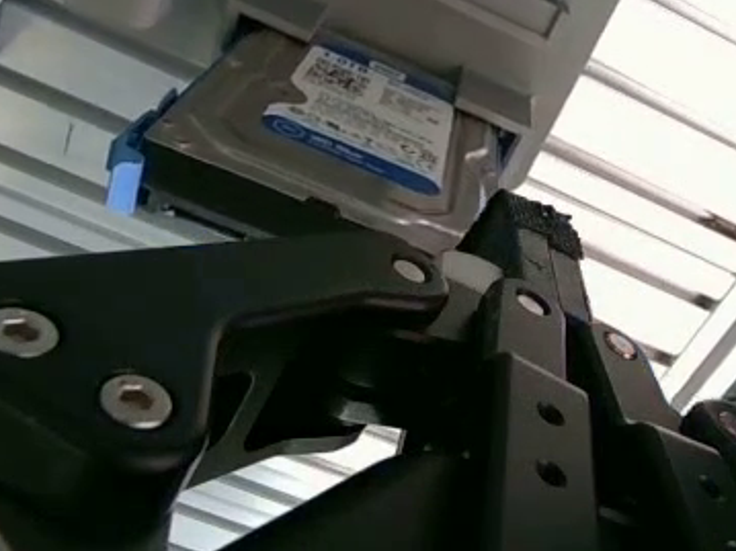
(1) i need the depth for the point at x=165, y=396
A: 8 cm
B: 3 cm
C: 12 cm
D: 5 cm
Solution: A
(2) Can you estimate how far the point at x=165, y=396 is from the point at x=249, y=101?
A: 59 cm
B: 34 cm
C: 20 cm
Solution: C
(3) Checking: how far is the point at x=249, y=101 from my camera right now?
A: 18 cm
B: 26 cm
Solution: B
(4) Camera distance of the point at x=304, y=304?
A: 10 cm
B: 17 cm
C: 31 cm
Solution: A
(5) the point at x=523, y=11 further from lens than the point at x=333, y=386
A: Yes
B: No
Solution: A
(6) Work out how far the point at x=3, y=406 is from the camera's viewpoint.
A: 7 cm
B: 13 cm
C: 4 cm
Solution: A
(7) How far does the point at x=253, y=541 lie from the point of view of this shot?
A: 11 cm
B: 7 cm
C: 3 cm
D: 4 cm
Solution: B
